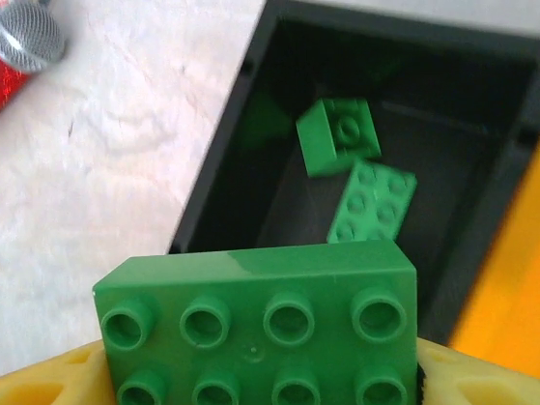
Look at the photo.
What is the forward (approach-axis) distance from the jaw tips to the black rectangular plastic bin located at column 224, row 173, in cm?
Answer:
About 10.0 centimeters
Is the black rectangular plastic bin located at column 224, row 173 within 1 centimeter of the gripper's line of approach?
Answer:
No
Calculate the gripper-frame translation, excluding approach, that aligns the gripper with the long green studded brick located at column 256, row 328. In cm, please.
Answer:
Left 0.1 centimeters, then up 2.1 centimeters
